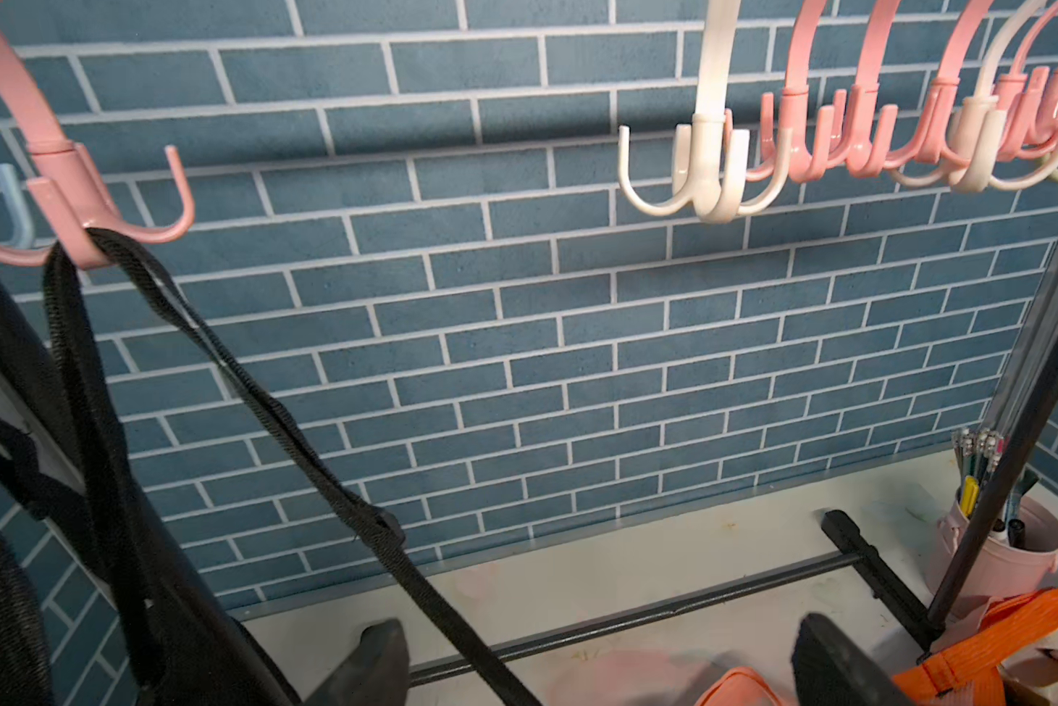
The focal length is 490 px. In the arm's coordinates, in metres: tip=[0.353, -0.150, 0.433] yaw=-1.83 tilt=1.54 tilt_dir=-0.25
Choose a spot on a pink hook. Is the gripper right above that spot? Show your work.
Pink hook: pixel (72, 195)
Where the gripper would land: below the picture
Gap right in the picture: about -0.186 m
Gap up in the picture: about 0.114 m
Picture right, in the arm's axes = (cos(yaw), sin(yaw)) = (cos(-1.83), sin(-1.83)) = (-0.256, -0.967)
Picture up, in the arm's axes = (-sin(yaw), cos(yaw)) = (0.967, -0.256)
Move = gap right * picture right + gap up * picture up = -0.186 * (-0.256, -0.967) + 0.114 * (0.967, -0.256) = (0.158, 0.151) m
Goal = tip + move = (0.353, -0.150) + (0.158, 0.151) = (0.511, 0.001) m
Distance to move = sqrt(0.158^2 + 0.151^2) = 0.219 m
Lined up (within 0.02 m)? 0.219 >= 0.02, so no
